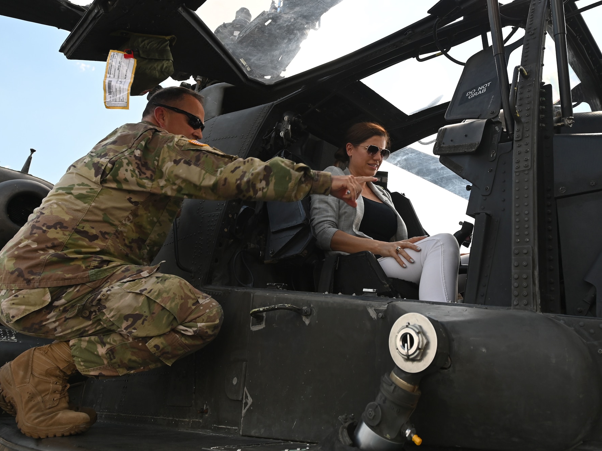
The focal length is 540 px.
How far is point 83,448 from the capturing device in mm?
2006

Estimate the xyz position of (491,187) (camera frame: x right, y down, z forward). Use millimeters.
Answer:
(823, -165, 2340)

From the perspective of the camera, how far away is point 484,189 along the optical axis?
236 centimetres

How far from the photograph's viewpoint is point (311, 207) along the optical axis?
3002 mm

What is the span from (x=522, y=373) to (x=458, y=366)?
0.18 m

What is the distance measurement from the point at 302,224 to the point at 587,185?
1348mm

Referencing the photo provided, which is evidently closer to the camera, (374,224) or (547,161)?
(547,161)

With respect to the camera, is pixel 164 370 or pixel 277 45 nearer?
pixel 164 370

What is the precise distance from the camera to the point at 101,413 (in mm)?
2872

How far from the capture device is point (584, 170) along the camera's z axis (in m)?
2.08

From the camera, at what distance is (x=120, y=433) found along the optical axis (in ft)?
7.54

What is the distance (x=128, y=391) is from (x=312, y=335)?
1.19 m

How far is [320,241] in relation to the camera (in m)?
2.90

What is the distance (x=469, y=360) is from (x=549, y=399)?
25 centimetres

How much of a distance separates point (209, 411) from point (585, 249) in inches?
66.2

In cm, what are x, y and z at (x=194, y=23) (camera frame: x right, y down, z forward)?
(-56, -107, 287)

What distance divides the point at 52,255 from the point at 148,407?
903 millimetres

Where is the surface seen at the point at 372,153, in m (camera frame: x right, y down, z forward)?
(0.43, -0.43, 3.24)

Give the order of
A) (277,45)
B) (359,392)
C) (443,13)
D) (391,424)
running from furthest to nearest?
(277,45), (443,13), (359,392), (391,424)

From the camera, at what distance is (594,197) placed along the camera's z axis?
2.06 metres

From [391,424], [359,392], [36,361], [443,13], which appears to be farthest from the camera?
[443,13]

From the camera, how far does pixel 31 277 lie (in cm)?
225
